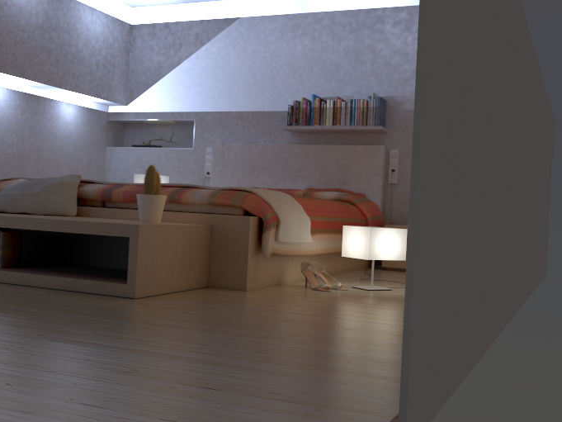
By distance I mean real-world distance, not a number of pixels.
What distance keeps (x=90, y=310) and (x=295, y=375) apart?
1.10 metres

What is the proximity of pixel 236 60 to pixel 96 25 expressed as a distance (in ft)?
4.50

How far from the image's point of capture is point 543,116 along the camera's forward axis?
4.54 m

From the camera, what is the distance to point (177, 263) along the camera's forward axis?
3.29m

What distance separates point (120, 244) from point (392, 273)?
7.02 ft

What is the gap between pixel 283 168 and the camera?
6610 millimetres

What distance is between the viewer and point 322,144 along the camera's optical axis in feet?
21.2

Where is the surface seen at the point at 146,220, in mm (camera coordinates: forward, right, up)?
(3415, -632, -43)

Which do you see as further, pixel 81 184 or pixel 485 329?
pixel 81 184

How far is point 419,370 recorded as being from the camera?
1.33 m

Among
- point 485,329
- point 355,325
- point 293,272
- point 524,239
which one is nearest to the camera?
point 485,329

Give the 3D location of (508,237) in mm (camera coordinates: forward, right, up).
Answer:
(2791, 854, -99)

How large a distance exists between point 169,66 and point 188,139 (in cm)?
77

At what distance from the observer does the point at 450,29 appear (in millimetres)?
1451

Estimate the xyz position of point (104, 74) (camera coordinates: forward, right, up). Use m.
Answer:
(7.00, -1.71, 1.32)

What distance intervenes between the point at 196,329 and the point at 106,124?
546 centimetres

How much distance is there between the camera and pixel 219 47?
6992 millimetres

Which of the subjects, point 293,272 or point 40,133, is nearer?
point 293,272

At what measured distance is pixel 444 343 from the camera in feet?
5.11

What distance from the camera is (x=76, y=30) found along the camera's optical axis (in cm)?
657

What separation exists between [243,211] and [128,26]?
170 inches

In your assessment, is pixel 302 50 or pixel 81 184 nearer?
pixel 81 184

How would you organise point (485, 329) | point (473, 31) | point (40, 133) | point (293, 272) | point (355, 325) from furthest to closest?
point (40, 133) → point (293, 272) → point (355, 325) → point (485, 329) → point (473, 31)
